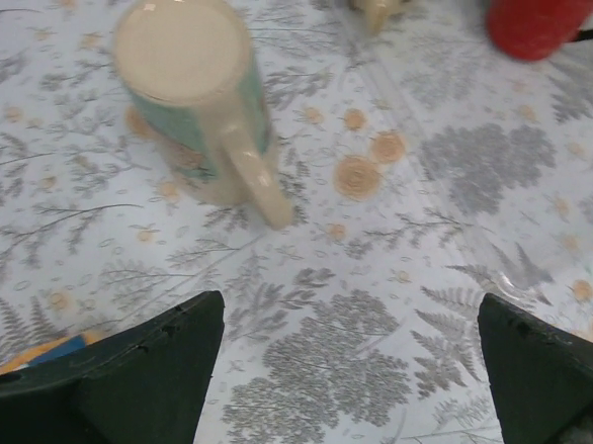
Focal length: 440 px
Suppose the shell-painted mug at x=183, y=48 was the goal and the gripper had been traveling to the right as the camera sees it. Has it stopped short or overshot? overshot
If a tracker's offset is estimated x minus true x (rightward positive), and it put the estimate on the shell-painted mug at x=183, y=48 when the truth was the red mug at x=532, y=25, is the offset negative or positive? negative
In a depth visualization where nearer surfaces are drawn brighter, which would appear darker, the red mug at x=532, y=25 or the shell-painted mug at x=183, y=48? the red mug
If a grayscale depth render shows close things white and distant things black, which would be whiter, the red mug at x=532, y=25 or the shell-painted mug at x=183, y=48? the shell-painted mug
